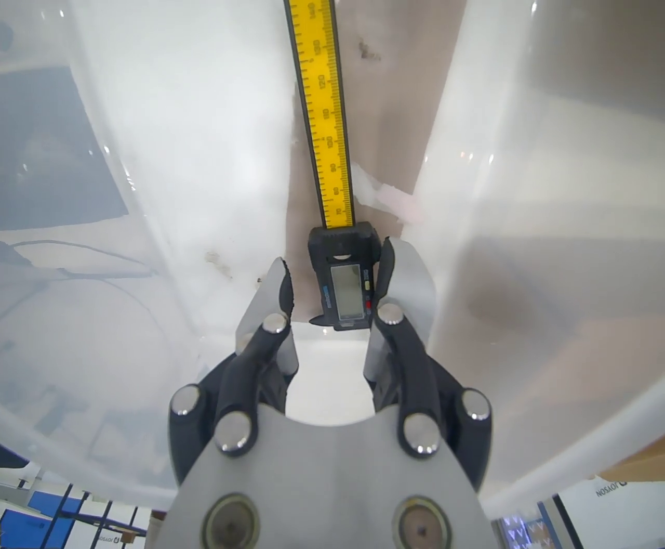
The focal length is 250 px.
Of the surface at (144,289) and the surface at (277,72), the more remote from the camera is the surface at (144,289).
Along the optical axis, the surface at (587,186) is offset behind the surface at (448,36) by 3.0 cm.
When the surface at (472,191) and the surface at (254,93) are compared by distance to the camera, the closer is the surface at (254,93).
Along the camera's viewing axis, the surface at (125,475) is 11.4 cm out.
